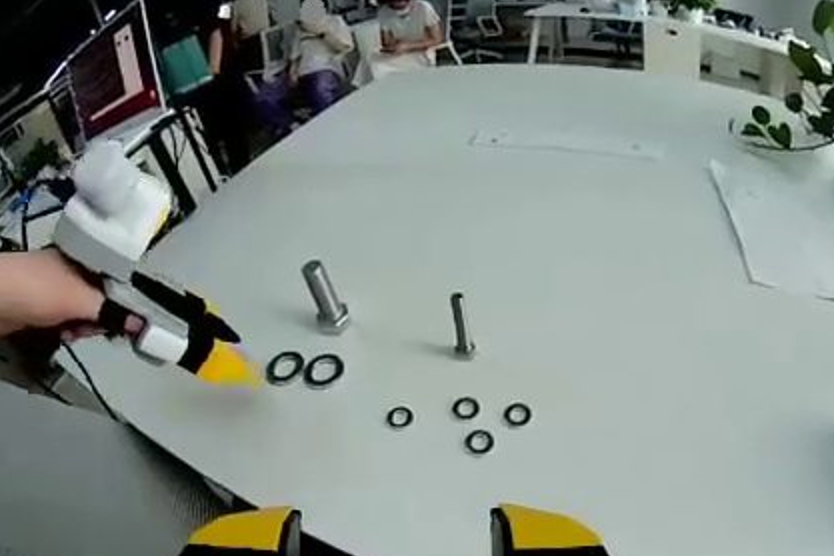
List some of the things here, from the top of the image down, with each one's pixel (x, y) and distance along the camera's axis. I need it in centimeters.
1. metal bolt: [333, 317]; 37.3 cm
2. metal bolt: [465, 347]; 32.0 cm
3. black ring: [479, 443]; 27.1 cm

